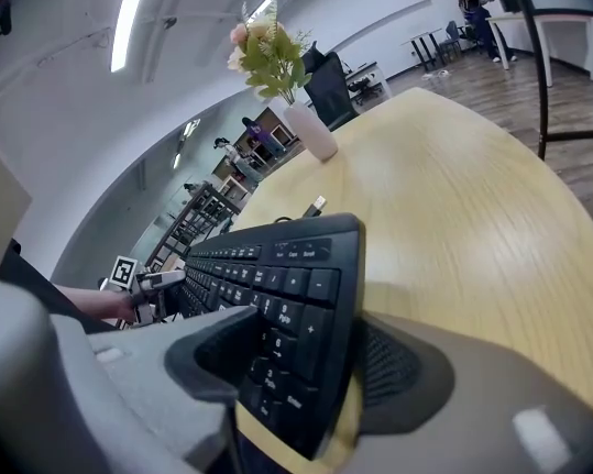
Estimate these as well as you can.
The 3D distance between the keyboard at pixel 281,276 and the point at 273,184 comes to 17.5 inches.
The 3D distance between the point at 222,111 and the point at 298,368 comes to 237.6 inches.
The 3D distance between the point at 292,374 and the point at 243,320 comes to 1.4 inches.
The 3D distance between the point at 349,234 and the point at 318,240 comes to 0.7 inches.
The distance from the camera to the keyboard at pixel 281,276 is 3.8 inches.
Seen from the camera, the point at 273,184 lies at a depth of 19.5 inches.
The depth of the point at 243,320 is 3.1 inches.
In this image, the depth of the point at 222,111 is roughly 161.5 inches.
